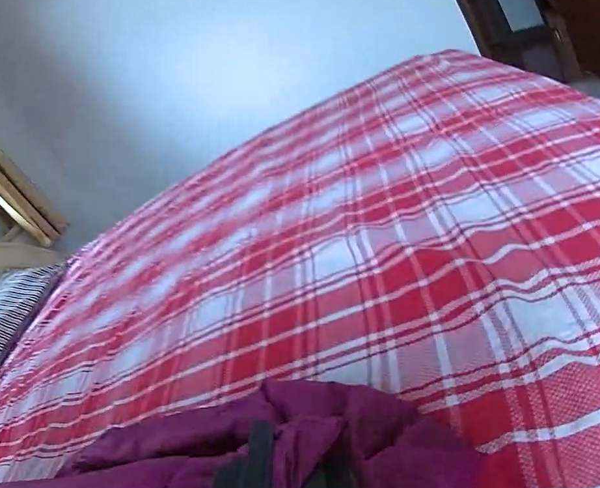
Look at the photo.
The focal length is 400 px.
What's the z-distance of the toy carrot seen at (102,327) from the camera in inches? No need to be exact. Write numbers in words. Not in the image.
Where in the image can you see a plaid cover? (485,246)
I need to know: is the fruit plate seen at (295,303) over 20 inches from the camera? Not in frame.
